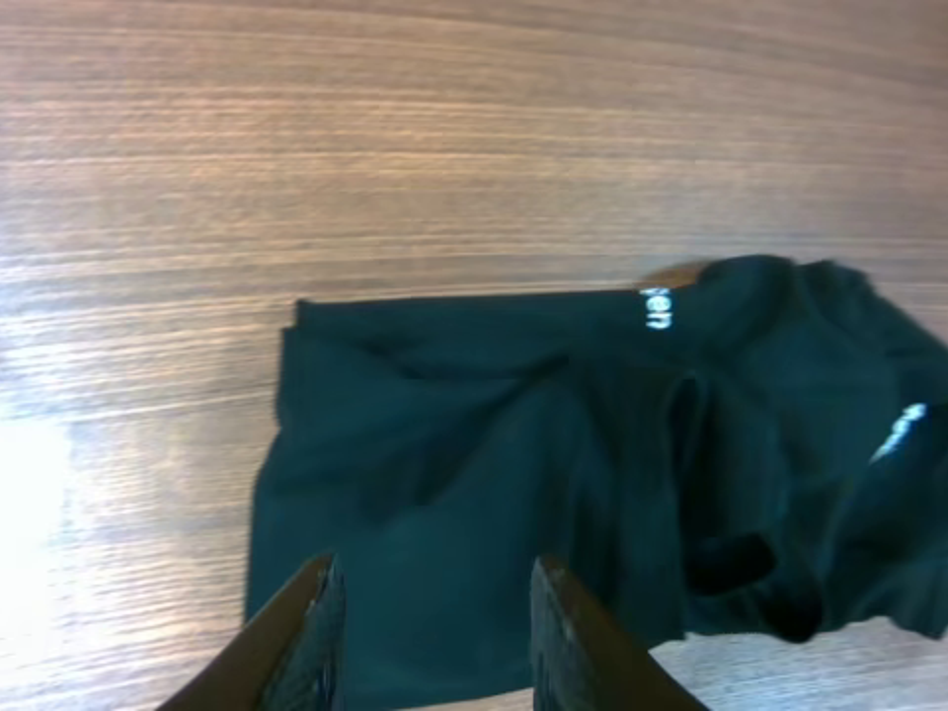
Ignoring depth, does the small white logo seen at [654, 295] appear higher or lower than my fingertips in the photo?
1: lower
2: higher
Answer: 2
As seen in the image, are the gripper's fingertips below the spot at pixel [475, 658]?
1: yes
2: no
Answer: 2
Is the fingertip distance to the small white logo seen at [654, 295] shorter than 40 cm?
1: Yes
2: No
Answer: 1
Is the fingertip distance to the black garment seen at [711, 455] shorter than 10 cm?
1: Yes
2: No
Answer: 2
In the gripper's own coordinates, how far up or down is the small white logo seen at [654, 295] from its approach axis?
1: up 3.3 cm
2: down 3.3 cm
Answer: 2
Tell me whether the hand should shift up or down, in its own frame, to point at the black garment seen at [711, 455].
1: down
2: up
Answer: 1
